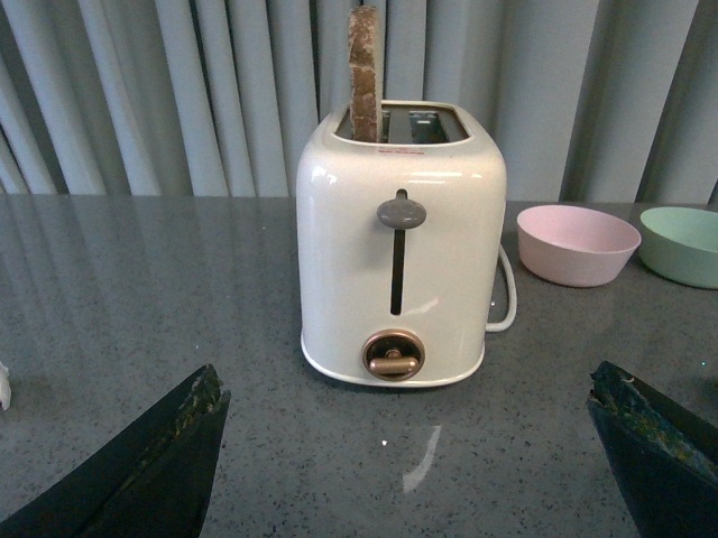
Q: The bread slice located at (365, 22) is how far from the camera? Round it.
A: 28 centimeters.
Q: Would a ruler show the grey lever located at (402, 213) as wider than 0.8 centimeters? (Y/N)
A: Y.
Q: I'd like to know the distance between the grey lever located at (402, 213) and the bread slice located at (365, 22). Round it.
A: 15 centimeters.
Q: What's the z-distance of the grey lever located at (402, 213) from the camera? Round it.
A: 21 centimeters.
